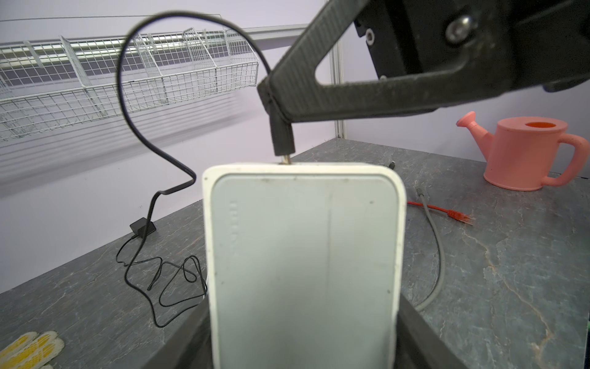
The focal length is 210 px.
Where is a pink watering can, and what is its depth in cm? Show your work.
Location: (519, 151)
Opposite edges: (518, 190), (525, 117)
Size in pixels = sqrt((525 - 518)**2 + (190 - 117)**2) = 73 px
True size ~ 14.0 cm
Distance = focal length * true size / size in pixels = 210 * 14.0 / 73 = 40.3 cm
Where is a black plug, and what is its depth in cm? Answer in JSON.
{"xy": [138, 226], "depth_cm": 50.4}
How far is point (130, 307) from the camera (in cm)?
34.0
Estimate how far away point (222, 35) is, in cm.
56.0
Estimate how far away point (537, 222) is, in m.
0.35
